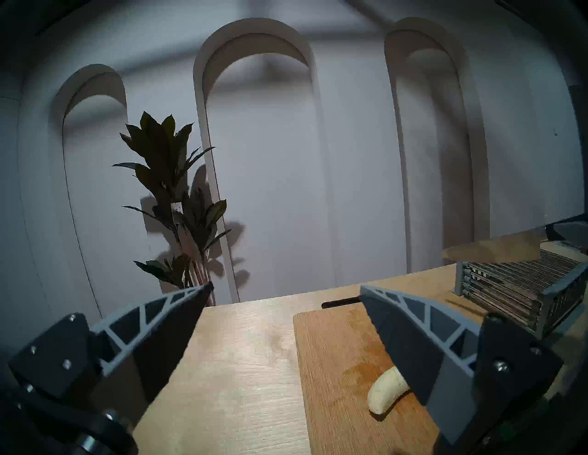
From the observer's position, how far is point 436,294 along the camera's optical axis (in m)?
0.47

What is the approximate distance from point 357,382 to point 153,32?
2.09 m

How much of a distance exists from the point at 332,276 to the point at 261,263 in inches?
22.54

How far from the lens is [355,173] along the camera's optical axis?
58.31 inches

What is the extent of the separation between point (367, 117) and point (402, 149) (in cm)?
44.8

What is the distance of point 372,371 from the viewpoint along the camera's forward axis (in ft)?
0.94

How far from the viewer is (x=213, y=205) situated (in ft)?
4.62

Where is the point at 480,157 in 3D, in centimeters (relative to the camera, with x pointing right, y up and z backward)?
(155.1, 55.8, -157.0)

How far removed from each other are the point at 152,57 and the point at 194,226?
1.19 metres

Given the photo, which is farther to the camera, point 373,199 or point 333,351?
point 373,199

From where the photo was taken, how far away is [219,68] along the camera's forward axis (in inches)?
58.68

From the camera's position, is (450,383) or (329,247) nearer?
(450,383)

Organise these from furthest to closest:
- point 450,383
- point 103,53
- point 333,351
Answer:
1. point 103,53
2. point 333,351
3. point 450,383

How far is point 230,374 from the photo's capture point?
338 mm

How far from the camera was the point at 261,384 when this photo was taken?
0.31 metres

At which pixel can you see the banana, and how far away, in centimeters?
(386, 392), 22.1 centimeters

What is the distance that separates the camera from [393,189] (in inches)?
59.43

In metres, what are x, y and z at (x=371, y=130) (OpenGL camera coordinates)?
(0.551, 0.639, -1.440)
